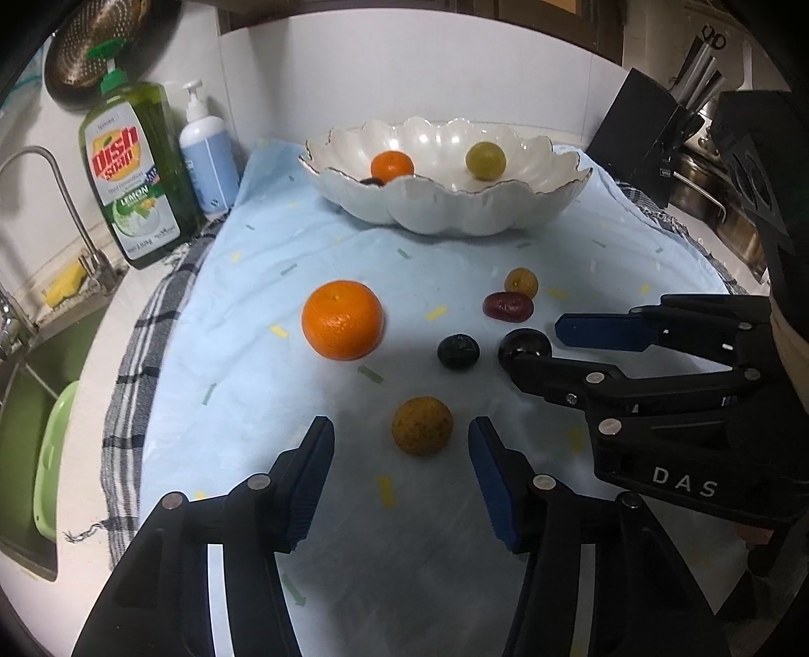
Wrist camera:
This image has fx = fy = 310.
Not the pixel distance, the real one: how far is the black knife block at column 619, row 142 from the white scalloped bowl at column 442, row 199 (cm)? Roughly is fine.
Around 44 centimeters.
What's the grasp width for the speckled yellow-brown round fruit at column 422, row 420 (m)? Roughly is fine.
0.03 meters wide.
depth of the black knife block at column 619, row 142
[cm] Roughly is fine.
34 centimeters from the camera.
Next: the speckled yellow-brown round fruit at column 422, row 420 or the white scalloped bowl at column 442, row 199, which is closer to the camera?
That's the speckled yellow-brown round fruit.
